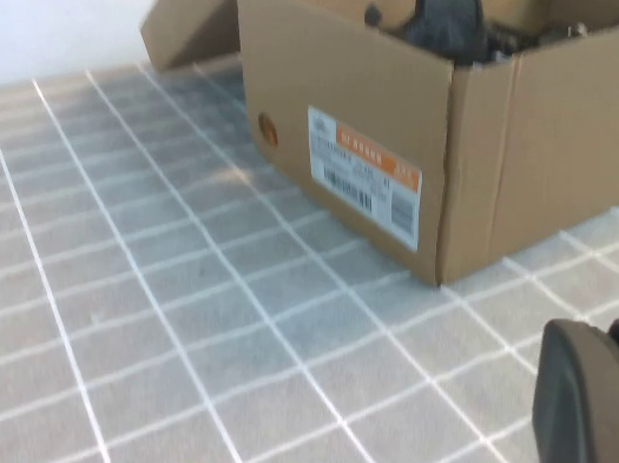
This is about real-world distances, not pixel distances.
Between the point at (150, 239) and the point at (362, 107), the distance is 0.16 metres.
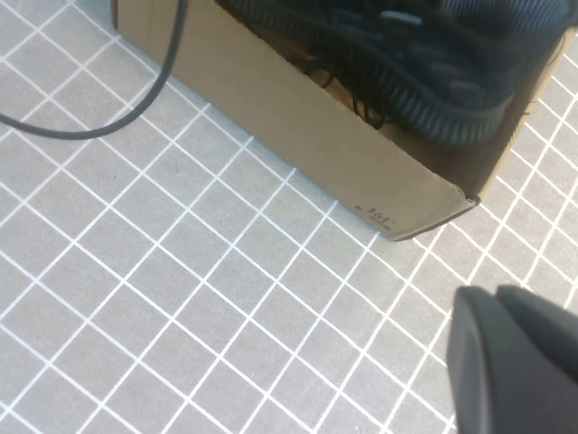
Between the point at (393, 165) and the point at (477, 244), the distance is 0.17 metres.
